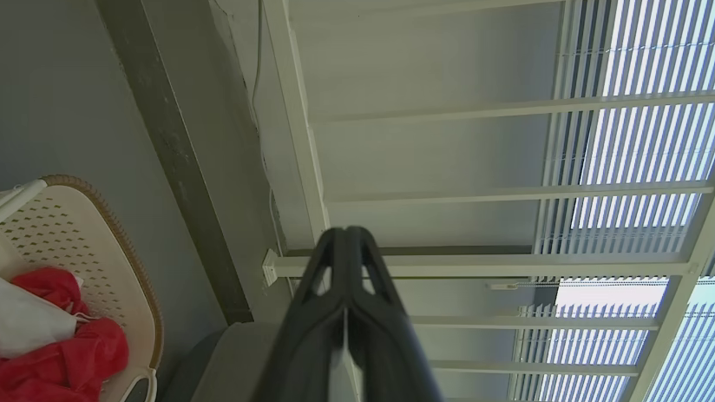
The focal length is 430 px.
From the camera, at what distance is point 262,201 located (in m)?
1.11

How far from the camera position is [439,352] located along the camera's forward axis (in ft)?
4.36

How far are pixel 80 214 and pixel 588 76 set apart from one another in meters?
0.90

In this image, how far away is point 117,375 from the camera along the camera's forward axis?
1.596 ft

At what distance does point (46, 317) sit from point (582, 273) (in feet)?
3.43

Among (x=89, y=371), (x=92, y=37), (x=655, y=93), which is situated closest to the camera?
(x=89, y=371)

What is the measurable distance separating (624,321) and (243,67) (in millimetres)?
1164

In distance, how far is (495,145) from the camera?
103.6cm

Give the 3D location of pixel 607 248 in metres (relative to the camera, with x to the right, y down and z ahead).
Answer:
(0.604, 0.116, 1.055)

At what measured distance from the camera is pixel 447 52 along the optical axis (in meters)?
0.98

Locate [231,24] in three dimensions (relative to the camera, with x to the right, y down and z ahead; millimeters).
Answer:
(-292, -407, 972)

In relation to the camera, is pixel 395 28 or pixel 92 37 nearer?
pixel 92 37

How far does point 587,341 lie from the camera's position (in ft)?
3.94

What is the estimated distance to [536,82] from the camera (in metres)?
0.99

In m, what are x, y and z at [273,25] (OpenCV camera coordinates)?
(-0.152, -0.317, 0.768)

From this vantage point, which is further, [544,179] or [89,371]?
[544,179]

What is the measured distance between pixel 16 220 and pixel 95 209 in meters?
0.09

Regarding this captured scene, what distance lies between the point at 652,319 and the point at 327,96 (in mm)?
1001

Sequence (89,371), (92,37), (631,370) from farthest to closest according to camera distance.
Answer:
1. (631,370)
2. (92,37)
3. (89,371)

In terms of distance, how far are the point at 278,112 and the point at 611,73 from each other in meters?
0.73

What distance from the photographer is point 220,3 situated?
93.6 cm

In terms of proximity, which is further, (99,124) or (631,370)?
(631,370)

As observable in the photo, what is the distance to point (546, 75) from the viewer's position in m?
0.99
